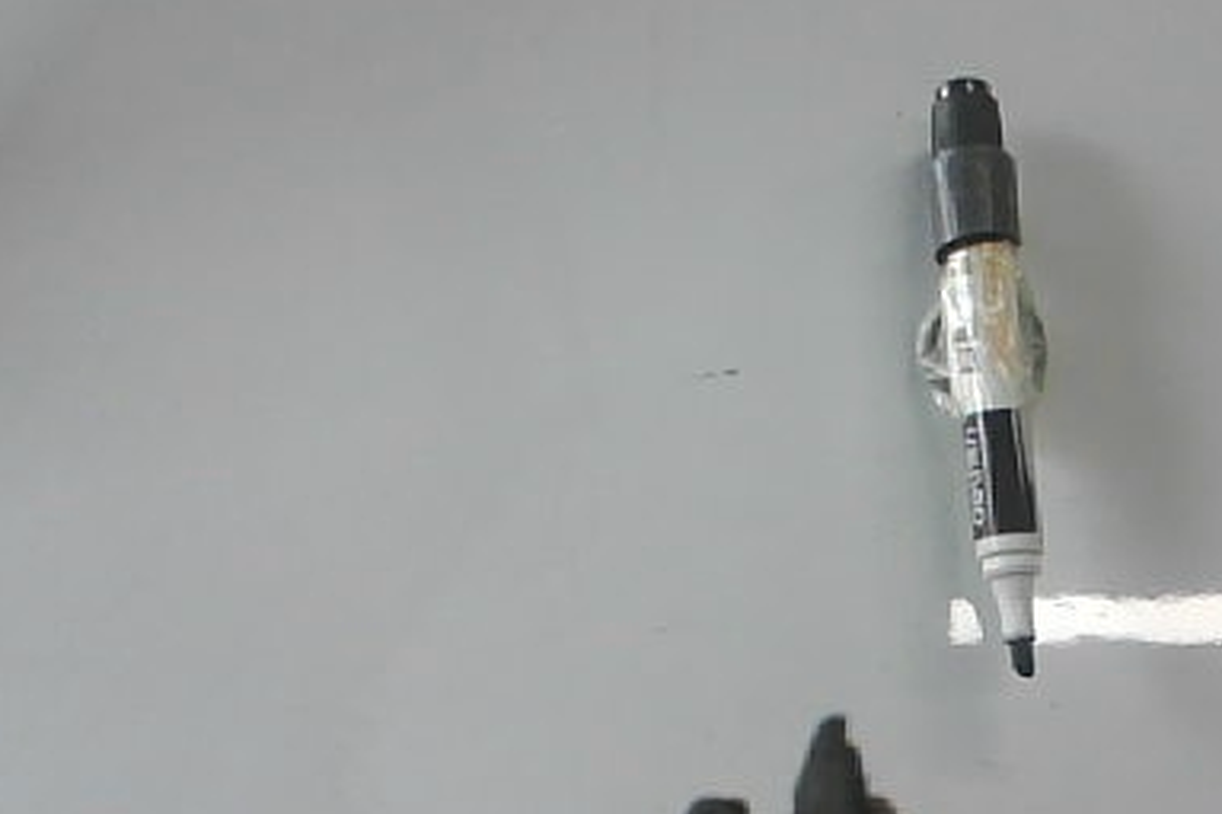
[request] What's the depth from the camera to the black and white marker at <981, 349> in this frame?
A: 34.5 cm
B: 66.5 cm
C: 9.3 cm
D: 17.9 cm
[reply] A
